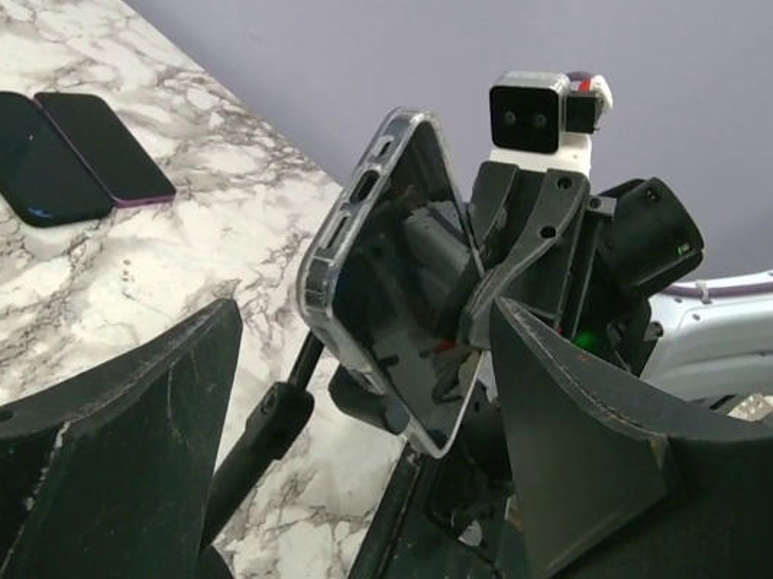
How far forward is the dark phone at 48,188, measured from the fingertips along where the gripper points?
23.5 cm.

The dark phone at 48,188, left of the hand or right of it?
Left.

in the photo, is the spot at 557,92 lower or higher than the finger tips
Higher.

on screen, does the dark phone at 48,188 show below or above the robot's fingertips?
Above.

